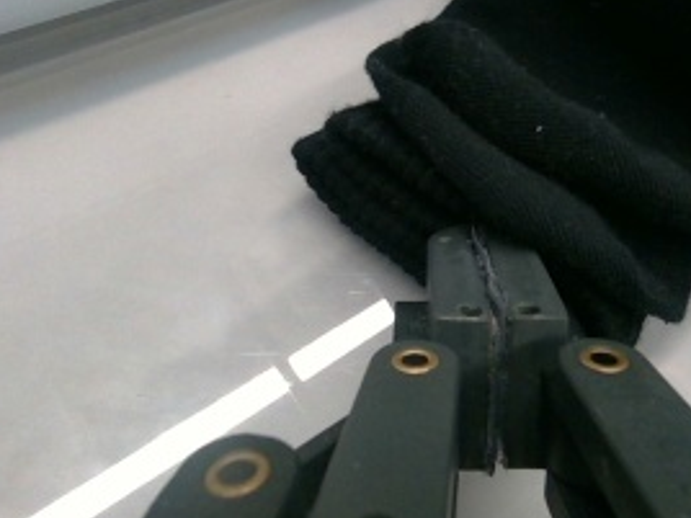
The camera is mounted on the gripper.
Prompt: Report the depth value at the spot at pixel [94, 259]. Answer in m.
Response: approximately 0.122 meters

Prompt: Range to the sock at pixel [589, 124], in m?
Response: approximately 0.076 meters

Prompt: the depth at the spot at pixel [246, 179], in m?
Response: approximately 0.133 meters

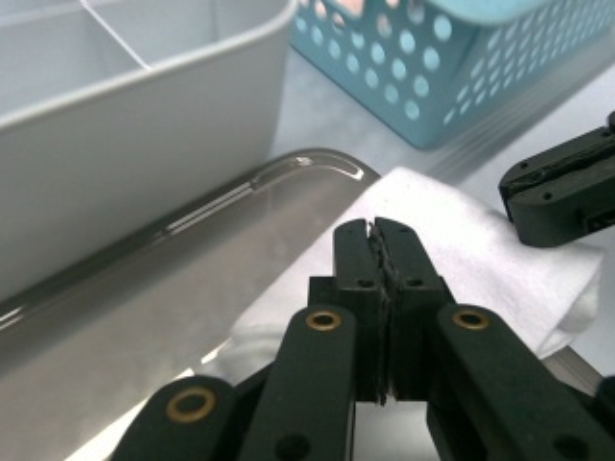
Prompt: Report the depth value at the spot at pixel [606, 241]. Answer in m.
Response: approximately 0.211 meters

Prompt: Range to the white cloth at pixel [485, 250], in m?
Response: approximately 0.142 meters

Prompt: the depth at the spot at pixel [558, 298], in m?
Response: approximately 0.129 meters

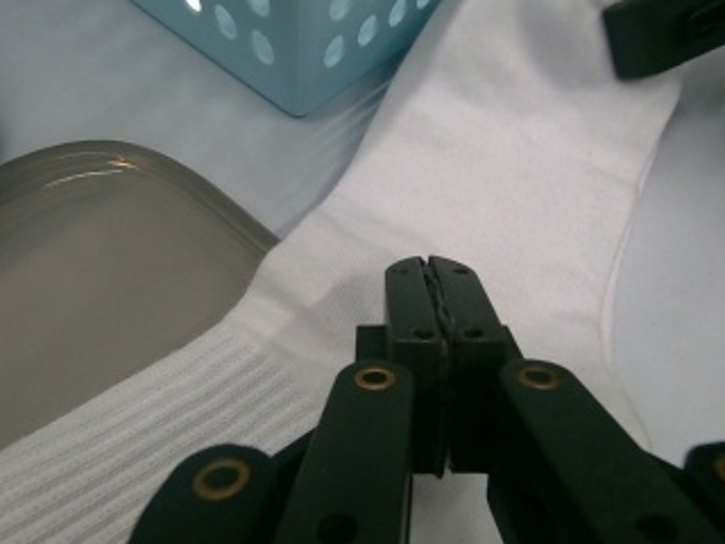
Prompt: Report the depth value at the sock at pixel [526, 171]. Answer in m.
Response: approximately 0.146 meters

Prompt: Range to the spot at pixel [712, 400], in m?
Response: approximately 0.126 meters

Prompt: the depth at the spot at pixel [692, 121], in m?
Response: approximately 0.181 meters

